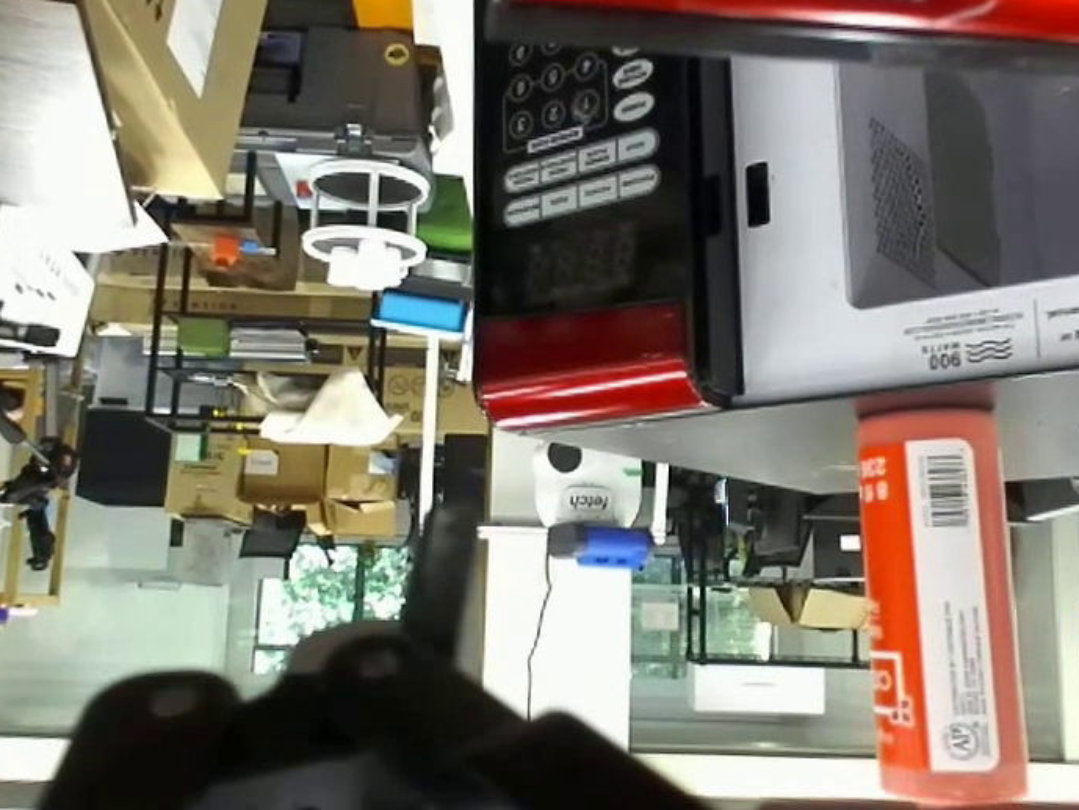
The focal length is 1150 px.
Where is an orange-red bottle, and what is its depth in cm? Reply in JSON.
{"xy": [943, 603], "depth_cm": 39.3}
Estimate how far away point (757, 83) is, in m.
0.426
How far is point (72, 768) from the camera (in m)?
0.098
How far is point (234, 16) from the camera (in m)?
1.425
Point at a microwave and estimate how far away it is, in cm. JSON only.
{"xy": [592, 370], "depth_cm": 41.2}
